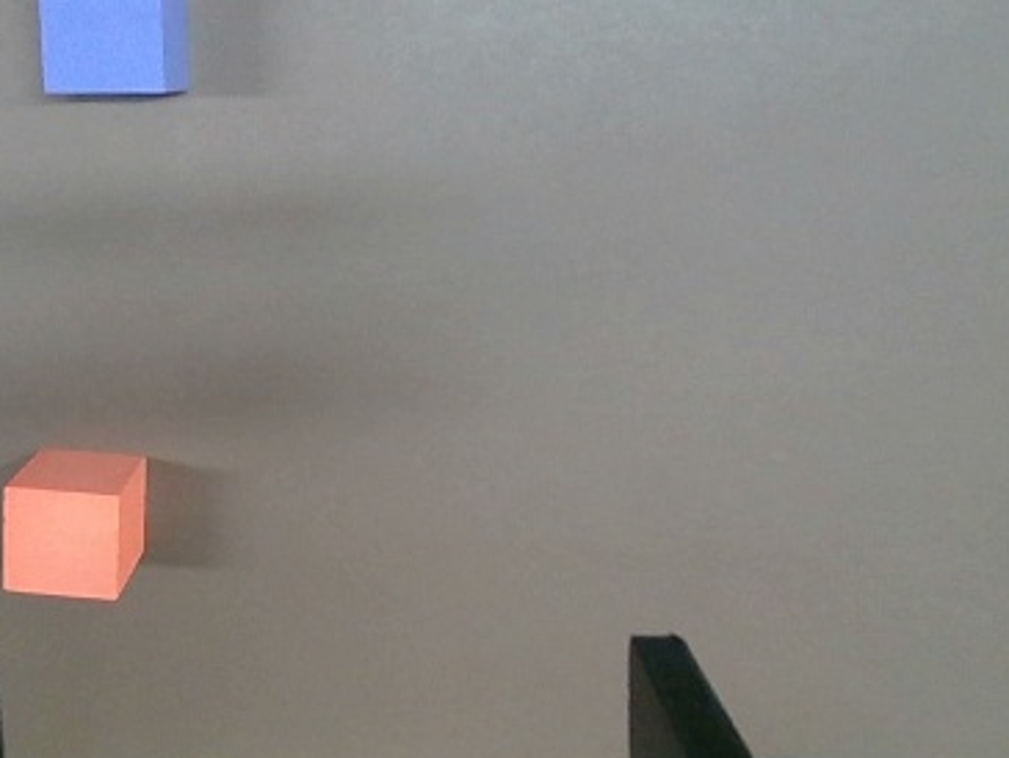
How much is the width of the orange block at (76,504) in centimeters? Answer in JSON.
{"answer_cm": 7.3}

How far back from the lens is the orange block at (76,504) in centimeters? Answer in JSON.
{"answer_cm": 56.3}

